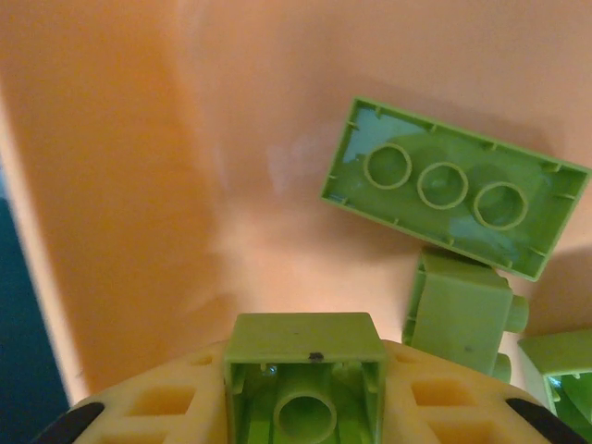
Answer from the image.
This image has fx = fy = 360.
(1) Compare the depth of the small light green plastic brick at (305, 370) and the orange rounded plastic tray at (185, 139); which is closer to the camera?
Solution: The small light green plastic brick
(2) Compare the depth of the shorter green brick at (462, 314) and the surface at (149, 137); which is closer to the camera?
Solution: The shorter green brick at (462, 314)
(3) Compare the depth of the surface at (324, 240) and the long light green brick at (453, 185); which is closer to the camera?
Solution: The long light green brick at (453, 185)
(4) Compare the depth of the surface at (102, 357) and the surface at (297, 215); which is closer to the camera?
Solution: The surface at (102, 357)
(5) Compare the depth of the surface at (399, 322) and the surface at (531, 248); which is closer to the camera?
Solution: The surface at (531, 248)
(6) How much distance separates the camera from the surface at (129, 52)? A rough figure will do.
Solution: 11 cm
